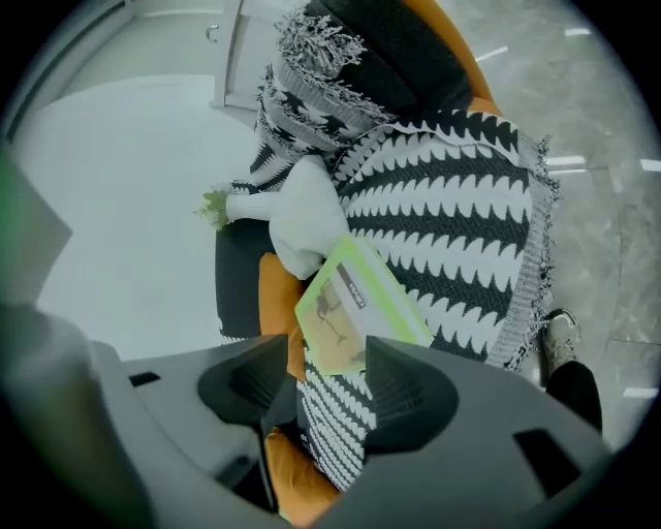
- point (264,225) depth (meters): 0.474
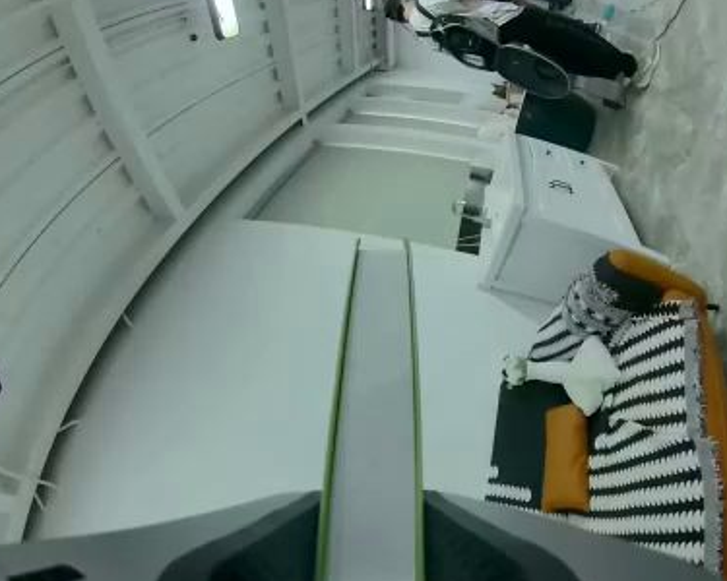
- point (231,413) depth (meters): 1.125
